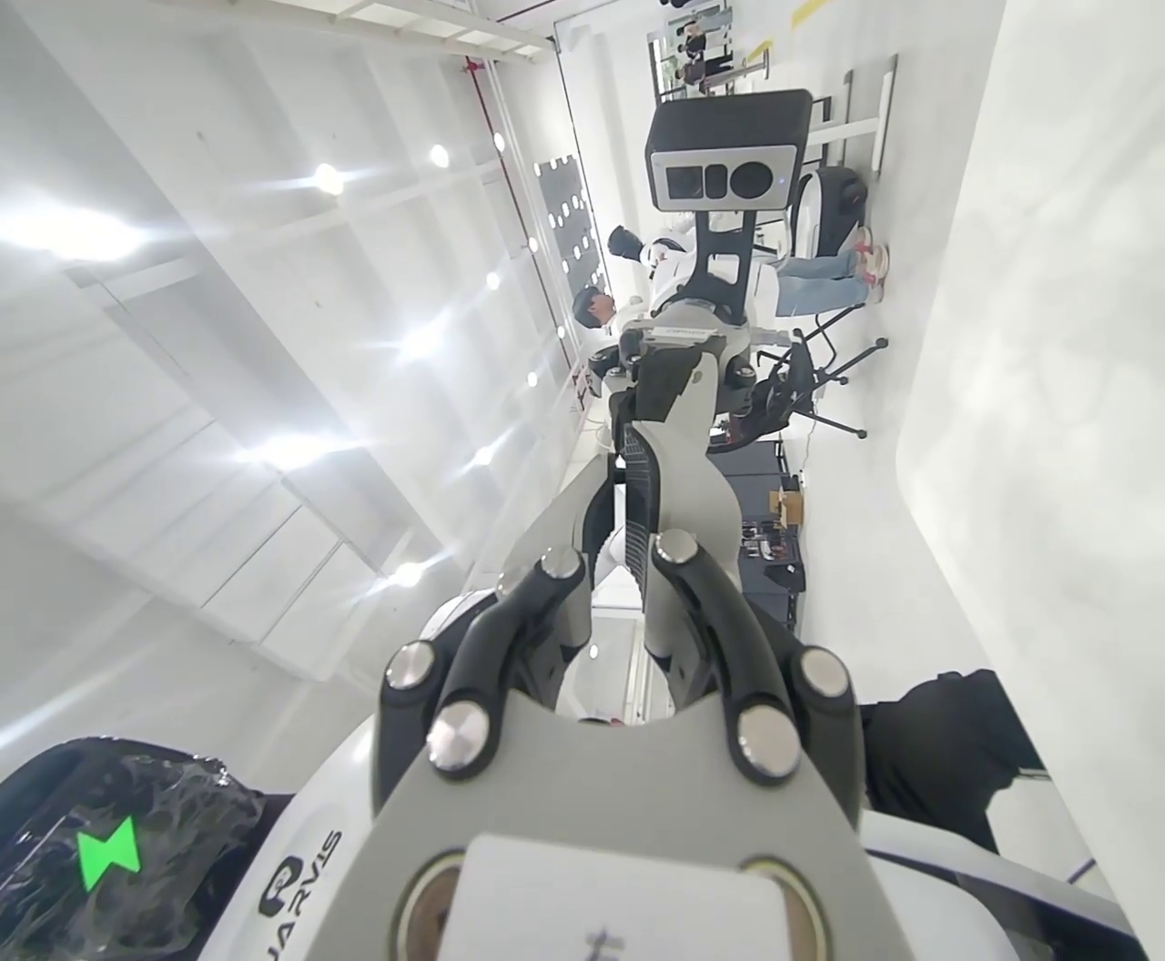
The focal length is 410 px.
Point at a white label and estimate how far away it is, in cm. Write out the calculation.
Position in the image: (528, 899)
Edge pixels: (454, 898), (782, 898)
Span in the image = 782 - 454 = 328 px
Real span ≈ 3.7 cm
Distance from the camera = focal length · real span / span in the image = 410 · 3.7 / 328 = 4.6 cm
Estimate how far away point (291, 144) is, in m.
3.499
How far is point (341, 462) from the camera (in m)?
3.890
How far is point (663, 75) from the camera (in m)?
5.237
